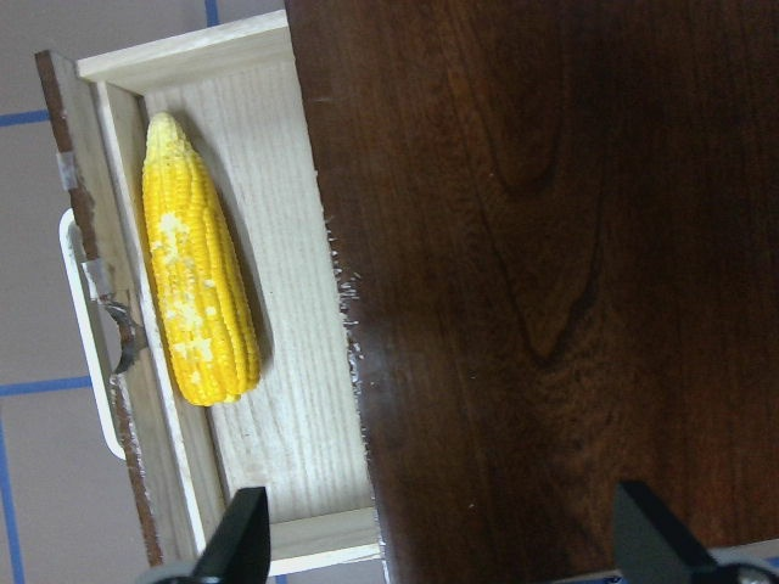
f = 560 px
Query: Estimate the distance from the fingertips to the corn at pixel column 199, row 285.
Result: ~22.0 centimetres
